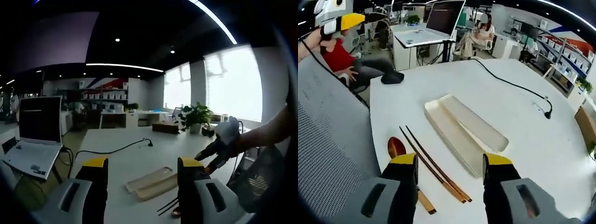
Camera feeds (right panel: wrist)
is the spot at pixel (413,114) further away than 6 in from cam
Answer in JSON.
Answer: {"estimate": true}
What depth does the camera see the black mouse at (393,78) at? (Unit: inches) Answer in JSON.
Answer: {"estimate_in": 15.4}
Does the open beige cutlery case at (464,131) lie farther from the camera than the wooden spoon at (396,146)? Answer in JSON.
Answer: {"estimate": true}
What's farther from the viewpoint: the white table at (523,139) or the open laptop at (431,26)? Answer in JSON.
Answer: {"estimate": "open laptop"}
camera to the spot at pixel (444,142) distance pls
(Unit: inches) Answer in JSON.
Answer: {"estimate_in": 10.3}
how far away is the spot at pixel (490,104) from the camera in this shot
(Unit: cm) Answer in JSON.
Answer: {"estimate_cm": 37.0}
